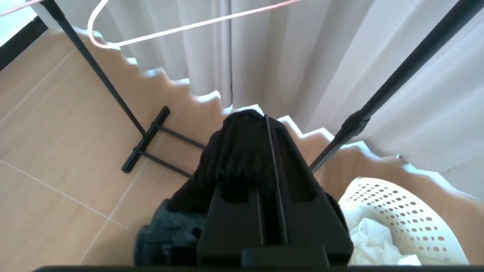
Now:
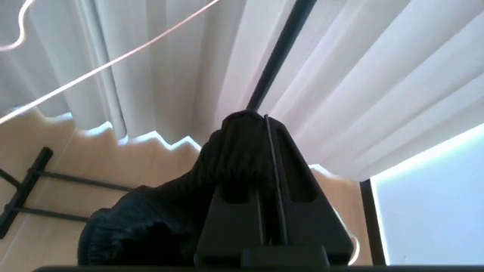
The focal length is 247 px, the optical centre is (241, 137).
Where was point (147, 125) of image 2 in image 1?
[252, 98]
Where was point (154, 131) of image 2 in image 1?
[256, 105]
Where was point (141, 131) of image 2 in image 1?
[244, 103]
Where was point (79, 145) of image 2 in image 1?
[190, 109]
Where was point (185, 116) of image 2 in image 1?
[290, 96]
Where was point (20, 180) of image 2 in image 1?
[145, 130]
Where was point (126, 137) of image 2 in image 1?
[231, 107]
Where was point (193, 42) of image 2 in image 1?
[317, 15]
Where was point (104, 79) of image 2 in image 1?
[223, 52]
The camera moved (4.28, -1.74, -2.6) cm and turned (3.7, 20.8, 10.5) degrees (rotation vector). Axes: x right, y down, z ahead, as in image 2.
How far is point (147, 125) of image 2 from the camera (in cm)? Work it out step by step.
In image 1: (252, 98)
Lens distortion: small
Corrected for the turn = (252, 98) rotated by (-3.7, -20.8, -10.5) degrees = (154, 120)
Disparity in x = 154 - 147 = 7 px, too small to triangulate
Depth by eye ≈ 125.3 cm
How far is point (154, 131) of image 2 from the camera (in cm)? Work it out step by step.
In image 1: (256, 105)
Lens distortion: small
Corrected for the turn = (256, 105) rotated by (-3.7, -20.8, -10.5) degrees = (160, 126)
Disparity in x = 160 - 154 = 6 px, too small to triangulate
Depth by eye ≈ 135.9 cm
